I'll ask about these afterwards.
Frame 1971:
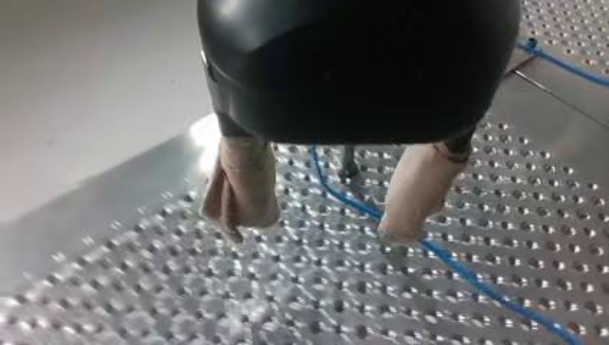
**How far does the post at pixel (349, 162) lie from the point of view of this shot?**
32.7 centimeters.

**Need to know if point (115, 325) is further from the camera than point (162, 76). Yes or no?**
No.

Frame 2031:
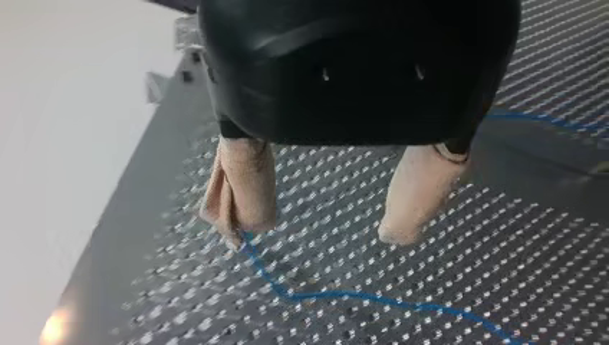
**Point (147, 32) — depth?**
52.1 centimeters.

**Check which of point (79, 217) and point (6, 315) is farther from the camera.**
Point (79, 217).

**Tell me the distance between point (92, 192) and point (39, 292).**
9.5 centimeters.

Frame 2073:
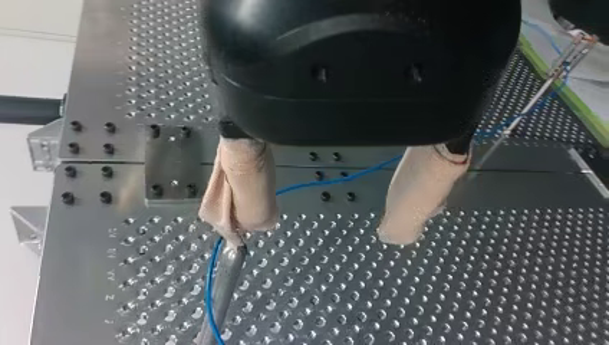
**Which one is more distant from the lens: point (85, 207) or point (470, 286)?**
Point (470, 286).

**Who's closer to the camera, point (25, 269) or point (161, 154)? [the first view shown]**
Point (25, 269).

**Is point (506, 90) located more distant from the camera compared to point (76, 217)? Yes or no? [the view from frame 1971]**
Yes.

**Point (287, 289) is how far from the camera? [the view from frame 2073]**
38.1 centimeters.

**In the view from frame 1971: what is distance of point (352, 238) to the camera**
29.9 centimeters.

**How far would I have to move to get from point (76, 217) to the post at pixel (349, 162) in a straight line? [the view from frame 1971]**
19.9 centimeters.

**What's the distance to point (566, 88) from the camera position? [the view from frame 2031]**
60.5 centimeters.

